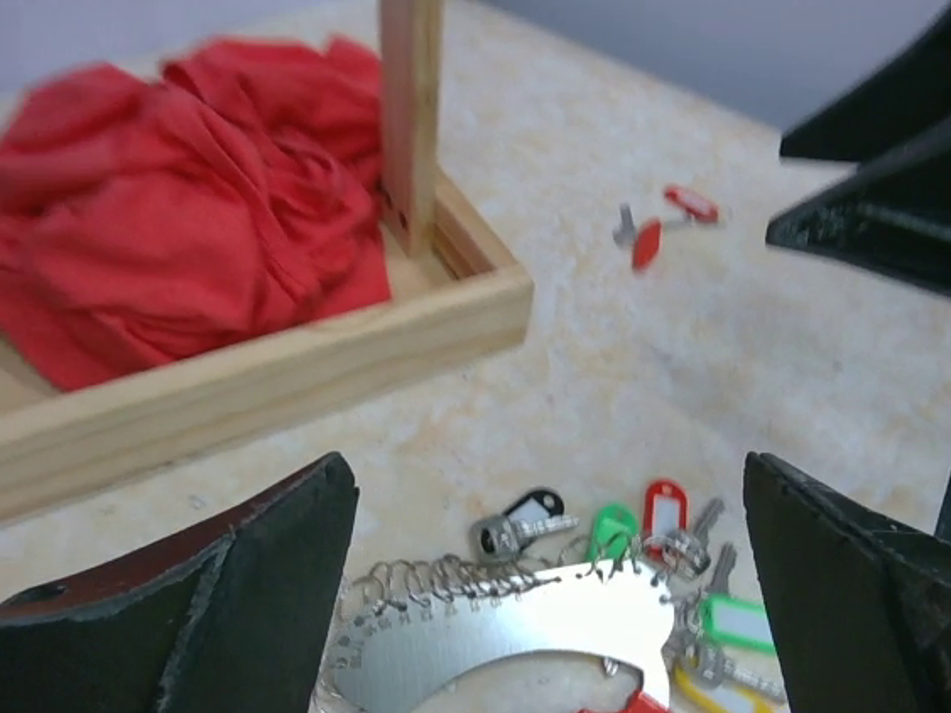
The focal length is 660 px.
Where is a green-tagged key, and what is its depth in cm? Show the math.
Position in the image: (737, 622)
Endpoints: (734, 643), (742, 600)
Span in pixels = sqrt((742 - 734)^2 + (643 - 600)^2) = 44 px
Actual span ≈ 2.1 cm
Distance = focal length * actual span / span in pixels = 660 * 2.1 / 44 = 31.5 cm
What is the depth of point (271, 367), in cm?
30.5
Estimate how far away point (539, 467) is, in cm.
35.0
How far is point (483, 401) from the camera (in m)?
0.373
